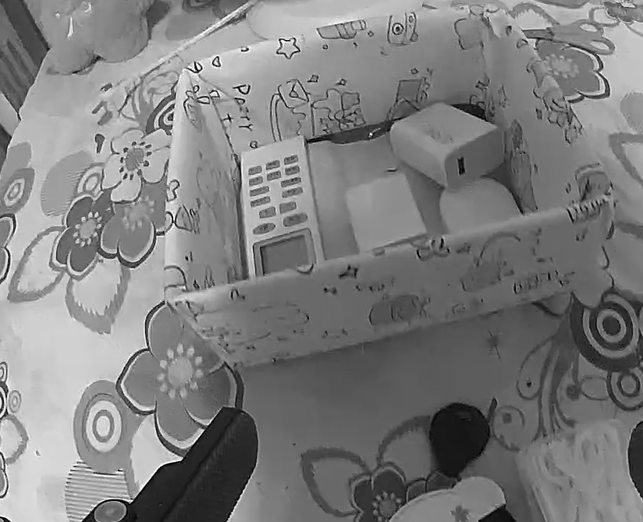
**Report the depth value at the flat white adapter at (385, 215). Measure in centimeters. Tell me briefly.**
Close to 26.5 cm.

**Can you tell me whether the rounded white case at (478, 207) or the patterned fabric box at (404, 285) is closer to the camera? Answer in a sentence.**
That would be the patterned fabric box.

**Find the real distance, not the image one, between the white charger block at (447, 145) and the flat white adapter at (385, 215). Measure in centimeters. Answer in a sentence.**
The distance is about 5.3 cm.

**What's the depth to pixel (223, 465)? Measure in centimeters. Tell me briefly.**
About 9.9 cm.

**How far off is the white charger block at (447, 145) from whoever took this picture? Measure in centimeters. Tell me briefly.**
Maybe 25.9 cm.

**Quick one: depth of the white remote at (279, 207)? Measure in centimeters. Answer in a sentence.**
The depth is 28.3 cm.

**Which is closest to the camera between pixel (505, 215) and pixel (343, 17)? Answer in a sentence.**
Pixel (505, 215) is in front.

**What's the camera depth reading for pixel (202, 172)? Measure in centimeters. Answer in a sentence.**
It's 24.3 cm away.

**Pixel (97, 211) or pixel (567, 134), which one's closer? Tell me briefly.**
Pixel (567, 134), I think.

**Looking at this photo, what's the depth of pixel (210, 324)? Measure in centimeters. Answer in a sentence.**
The camera is 20.3 cm from pixel (210, 324).

